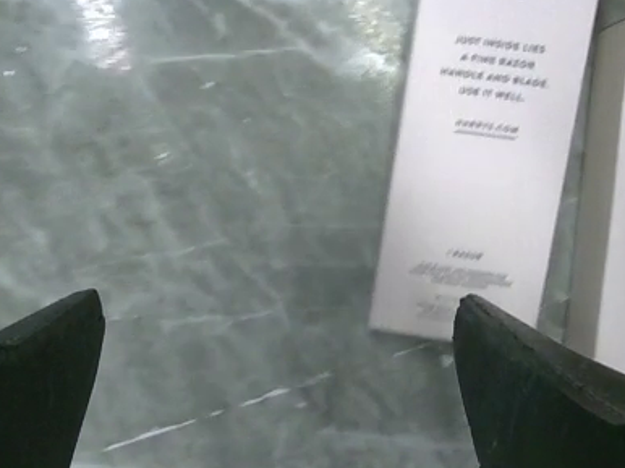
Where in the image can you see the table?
(89, 86)
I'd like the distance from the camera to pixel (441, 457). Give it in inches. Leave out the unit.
10.3
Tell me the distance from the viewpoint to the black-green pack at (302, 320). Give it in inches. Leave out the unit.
Not in view.
